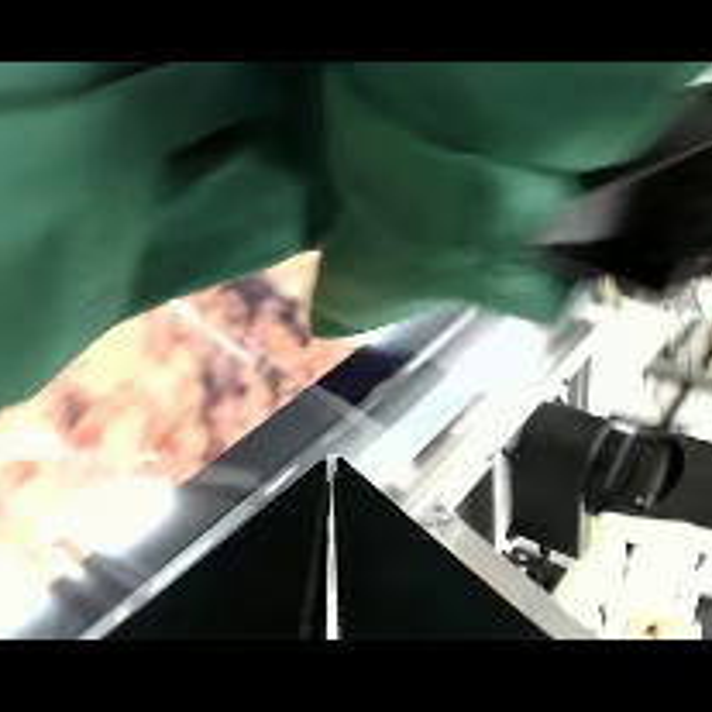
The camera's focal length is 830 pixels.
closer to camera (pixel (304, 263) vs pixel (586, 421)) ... Pixel (304, 263).
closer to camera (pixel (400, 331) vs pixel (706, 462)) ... Pixel (400, 331).
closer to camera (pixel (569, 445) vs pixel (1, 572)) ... Pixel (1, 572).
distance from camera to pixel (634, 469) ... 0.73 m.
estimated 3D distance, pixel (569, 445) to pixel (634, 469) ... 0.06 m.
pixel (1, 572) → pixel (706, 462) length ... 0.60 m.
